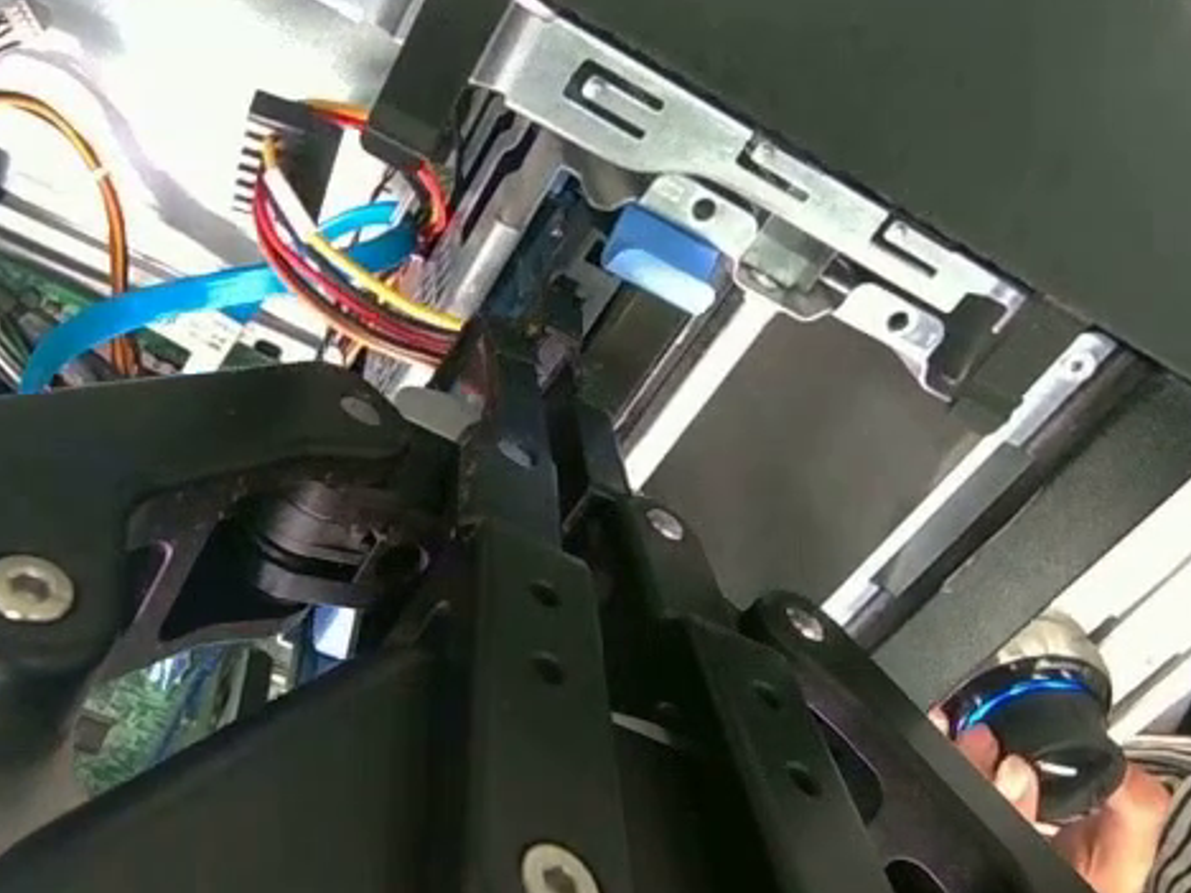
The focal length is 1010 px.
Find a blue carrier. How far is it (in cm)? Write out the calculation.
Location: (665, 253)
Edges: (608, 230), (714, 287)
Apparent size = √((714 - 608)² + (287 - 230)²) = 120 px
Physical size ≈ 1.7 cm
Distance = focal length × physical size / apparent size = 1010 × 1.7 / 120 = 14.3 cm
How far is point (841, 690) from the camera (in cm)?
10.9
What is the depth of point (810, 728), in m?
0.091
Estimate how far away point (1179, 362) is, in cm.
13.7
